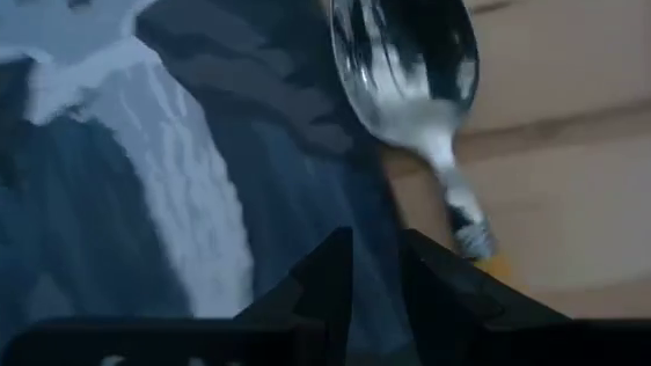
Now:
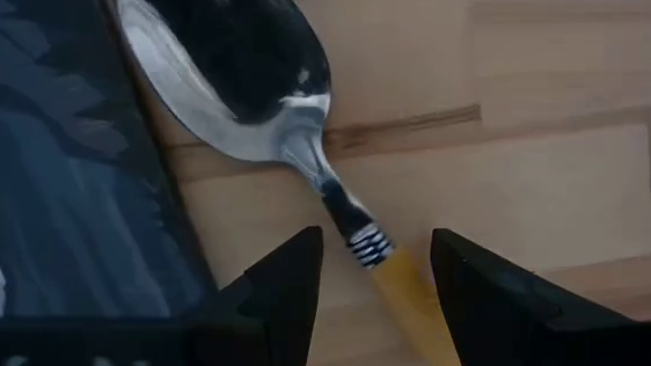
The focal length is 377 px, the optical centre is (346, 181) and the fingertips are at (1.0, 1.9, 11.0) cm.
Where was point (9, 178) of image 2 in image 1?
[259, 176]
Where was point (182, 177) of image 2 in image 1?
[393, 174]
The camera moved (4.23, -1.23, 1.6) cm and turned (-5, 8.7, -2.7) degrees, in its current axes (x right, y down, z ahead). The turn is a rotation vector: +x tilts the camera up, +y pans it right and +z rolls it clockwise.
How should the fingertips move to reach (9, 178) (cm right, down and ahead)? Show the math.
Match in image 1: (259, 176)
Lens distortion: small
Corrected for the turn = (259, 176) rotated by (5, -8.7, 2.7) degrees = (196, 136)
Shift in x = 196 - 9 = 187 px
Pixels from centre = 196 - 346 = -150 px
Depth = (focal length * move right - pixels from centre * move ahead) / shift = (377 * 4.23 - (-150) * 1.6) / 187 = (1594.71 - (-240)) / 187 = 1834.71 / 187 = 9.8 cm
Right of the camera ~ -8.9 cm
Down from the camera ~ -0.1 cm
From the fingertips = (right, down, depth) - fingertips = (-8.9, -0.1, 9.8) - (1.0, 1.9, 11.0) = (-9.9, -2.0, -1.2) cm
Between the fingers? no
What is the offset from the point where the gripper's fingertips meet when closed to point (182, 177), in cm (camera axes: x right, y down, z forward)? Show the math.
Match in image 1: (393, 174)
Lens distortion: small
Corrected for the turn = (393, 174) rotated by (5, -8.7, 2.7) degrees = (337, 142)
Shift in x = 337 - 182 = 155 px
Pixels from centre = 337 - 346 = -9 px
Depth = (focal length * move right - pixels from centre * move ahead) / shift = (377 * 4.23 - (-9) * 1.6) / 155 = (1594.71 - (-14.4)) / 155 = 1609.11 / 155 = 10.4 cm
Right of the camera = (x - centre x) * depth / focal length = (182 - 346) * 10.4 / 377 = -4.5 cm
Down from the camera = (y - centre y) * depth / focal length = (177 - 181) * 10.4 / 377 = -0.1 cm
From the fingertips = (right, down, depth) - fingertips = (-4.5, -0.1, 10.4) - (1.0, 1.9, 11.0) = (-5.5, -2.0, -0.6) cm
Between the fingers? no
